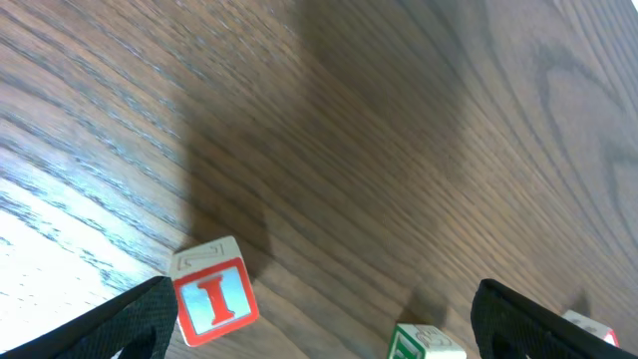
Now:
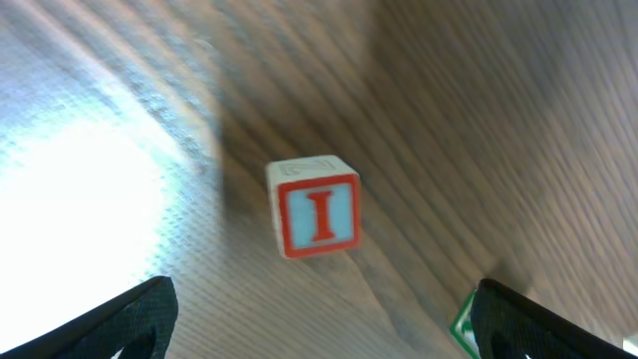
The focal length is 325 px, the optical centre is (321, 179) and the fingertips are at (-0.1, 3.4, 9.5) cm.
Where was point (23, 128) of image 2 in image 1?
out of view
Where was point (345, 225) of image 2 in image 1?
[241, 303]
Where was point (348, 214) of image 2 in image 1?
[242, 293]
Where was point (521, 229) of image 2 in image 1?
[426, 259]
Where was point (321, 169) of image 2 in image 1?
[210, 257]
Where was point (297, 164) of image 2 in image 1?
[194, 253]
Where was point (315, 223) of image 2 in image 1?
[211, 309]
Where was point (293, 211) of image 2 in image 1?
[189, 302]
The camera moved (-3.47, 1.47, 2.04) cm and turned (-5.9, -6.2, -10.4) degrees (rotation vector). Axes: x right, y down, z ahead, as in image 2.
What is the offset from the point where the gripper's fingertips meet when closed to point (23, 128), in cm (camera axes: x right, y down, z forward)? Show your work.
In image 1: out of view, so can't triangulate
Estimated depth ≈ 11.3 cm
Right of the camera = (x − centre x) × depth ÷ focal length = (23 − 321) × 11.3 ÷ 325 = -10.4 cm
Down from the camera = (y − centre y) × depth ÷ focal length = (128 − 179) × 11.3 ÷ 325 = -1.8 cm
Offset = (right, down, depth) − fingertips = (-10.4, -1.8, 11.3) − (-0.1, 3.4, 9.5) = (-10.3, -5.2, 1.8) cm
If I closed now, would that point be between the fingertips? no
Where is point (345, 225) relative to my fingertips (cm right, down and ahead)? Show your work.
In image 1: (241, 303)
Lens distortion: small
With the camera's turn undone = (241, 303) rotated by (5.9, 6.2, 10.4) degrees = (262, 251)
Shift in x = 262 − 345 = -83 px
Pixels from centre = 262 − 321 = -59 px
Depth = (focal length × move right − pixels from centre × move ahead) ÷ shift = (325 × (-3.47) − (-59) × 2.04) ÷ (-83) = (-1127.75 − (-120.36)) ÷ (-83) = -1007.39 ÷ (-83) = 12.1 cm
Right of the camera = (x − centre x) × depth ÷ focal length = (345 − 321) × 12.1 ÷ 325 = 0.9 cm
Down from the camera = (y − centre y) × depth ÷ focal length = (225 − 179) × 12.1 ÷ 325 = 1.7 cm
Offset = (right, down, depth) − fingertips = (0.9, 1.7, 12.1) − (-0.1, 3.4, 9.5) = (1.0, -1.7, 2.6) cm
If I closed now, would that point be between the fingertips? no
